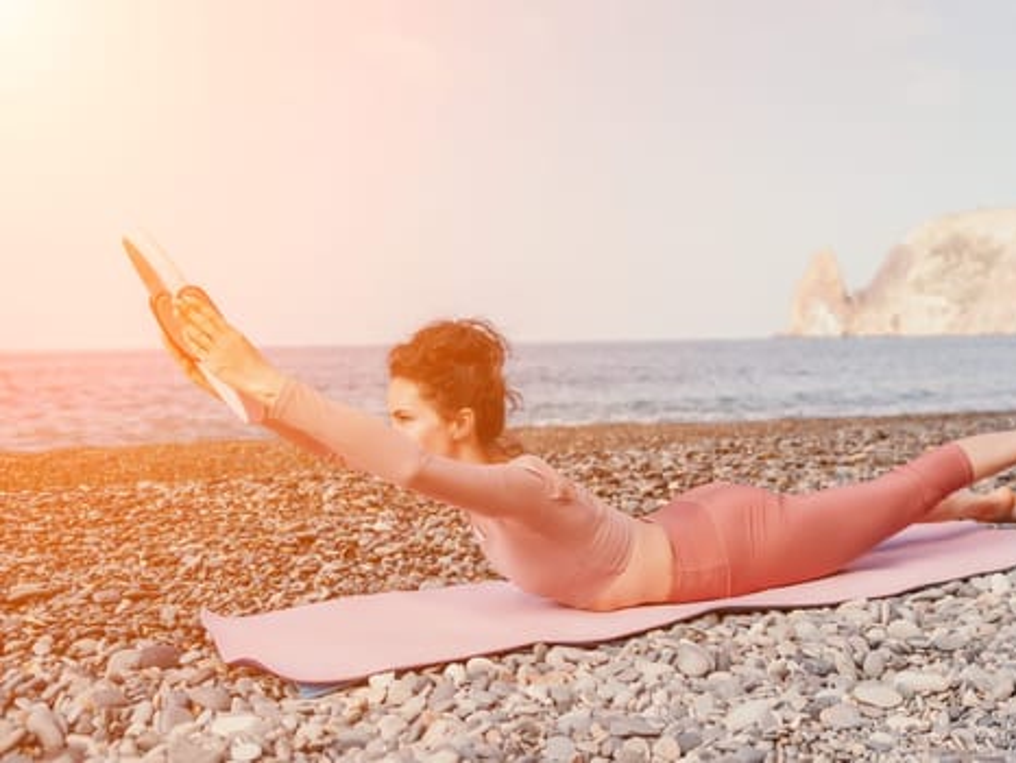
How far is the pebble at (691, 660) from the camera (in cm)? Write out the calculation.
Edge pixels: (673, 660), (715, 660)
Physical size ~ 14.5 cm
Size in pixels = 715 - 673 = 42 px
Focal length ~ 1240 px
Distance = focal length * physical size / size in pixels = 1240 * 14.5 / 42 = 428.1 cm
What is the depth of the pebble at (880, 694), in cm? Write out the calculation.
Edge pixels: (853, 688), (902, 701)
Physical size ~ 16.4 cm
Size in pixels = sqrt((902 - 853)**2 + (701 - 688)**2) = 51 px
Distance = focal length * physical size / size in pixels = 1240 * 16.4 / 51 = 398.7 cm
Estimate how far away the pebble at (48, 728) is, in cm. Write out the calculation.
Edge pixels: (29, 708), (64, 747)
Physical size ~ 15.7 cm
Size in pixels = sqrt((64 - 29)**2 + (747 - 708)**2) = 52 px
Distance = focal length * physical size / size in pixels = 1240 * 15.7 / 52 = 374.4 cm
